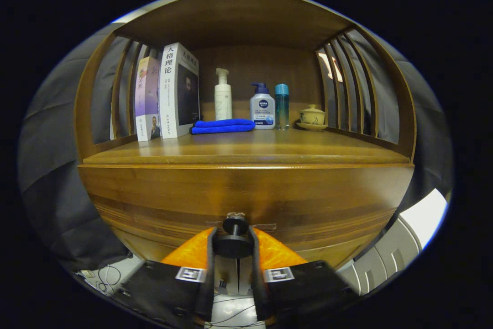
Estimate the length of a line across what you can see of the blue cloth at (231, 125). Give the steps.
True span: about 13.1 cm
Endpoints: (192, 128), (255, 124)
Apparent span = sqrt((255 - 192)^2 + (128 - 124)^2) = 63 px
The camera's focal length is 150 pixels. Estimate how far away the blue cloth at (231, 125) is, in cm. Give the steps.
Distance from the camera = focal length * true span / apparent span = 150 * 13.1 / 63 = 31.2 cm
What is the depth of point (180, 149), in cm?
16.5
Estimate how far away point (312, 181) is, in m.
0.12
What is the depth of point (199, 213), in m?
0.14
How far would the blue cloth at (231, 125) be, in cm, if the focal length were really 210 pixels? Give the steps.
Distance from the camera = focal length * true span / apparent span = 210 * 13.1 / 63 = 43.7 cm
